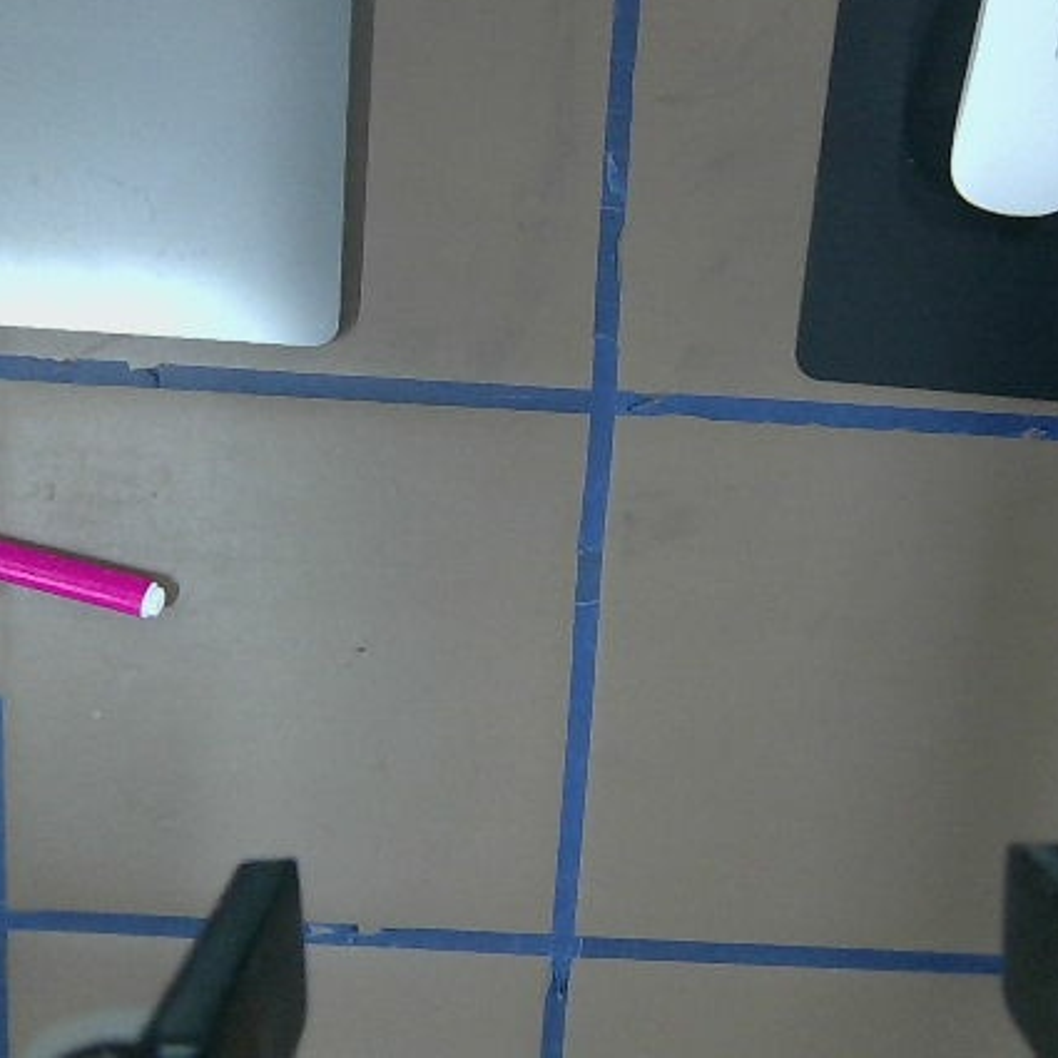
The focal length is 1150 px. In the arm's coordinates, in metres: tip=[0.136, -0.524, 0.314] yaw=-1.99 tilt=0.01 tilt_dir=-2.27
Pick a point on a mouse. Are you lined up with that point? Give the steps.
Mouse: pixel (1056, 23)
Where the gripper would land: (584, 527)
Error right in the picture ≈ 0.178 m
Error up in the picture ≈ 0.190 m
Picture right, in the arm's axes = (cos(yaw), sin(yaw)) = (cos(-1.99), sin(-1.99)) = (-0.407, -0.913)
Picture up, in the arm's axes = (-sin(yaw), cos(yaw)) = (0.913, -0.407)
Move = error right · picture right + error up · picture up = 0.178 · (-0.407, -0.913) + 0.190 · (0.913, -0.407) = (0.101, -0.240) m
Target = tip + move = (0.136, -0.524) + (0.101, -0.240) = (0.237, -0.764) m
Distance to move = √(0.101² + (-0.240)²) = 0.260 m
Lined up (within 0.02 m)? 0.260 ≥ 0.02, so no
